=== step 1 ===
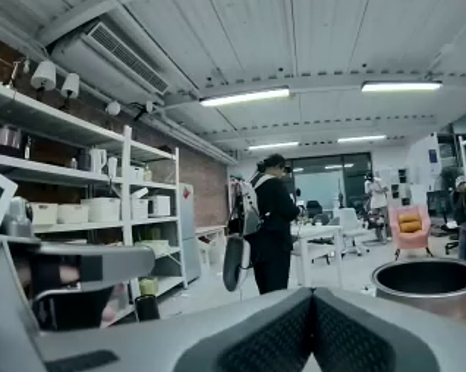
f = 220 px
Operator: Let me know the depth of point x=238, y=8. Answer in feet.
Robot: 6.0 ft.
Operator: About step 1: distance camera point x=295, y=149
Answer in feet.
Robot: 16.0 ft.
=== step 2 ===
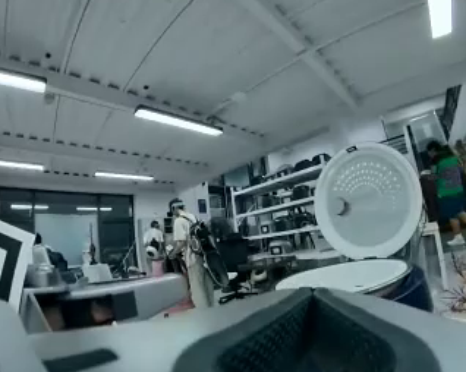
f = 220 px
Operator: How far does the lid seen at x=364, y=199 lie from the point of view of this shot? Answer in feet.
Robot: 1.4 ft.
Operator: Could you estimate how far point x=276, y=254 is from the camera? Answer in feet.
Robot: 11.6 ft.
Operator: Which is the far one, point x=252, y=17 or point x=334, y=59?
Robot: Point x=334, y=59.
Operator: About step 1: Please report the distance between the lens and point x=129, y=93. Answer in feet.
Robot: 9.7 ft.
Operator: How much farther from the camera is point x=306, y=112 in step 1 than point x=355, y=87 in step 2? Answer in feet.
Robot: 4.7 ft.
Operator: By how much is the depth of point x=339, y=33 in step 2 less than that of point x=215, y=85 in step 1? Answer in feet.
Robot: 4.9 ft.
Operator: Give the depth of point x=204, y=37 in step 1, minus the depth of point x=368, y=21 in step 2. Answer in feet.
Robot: 2.3 ft.
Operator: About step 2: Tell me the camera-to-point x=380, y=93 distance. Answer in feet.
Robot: 8.5 ft.
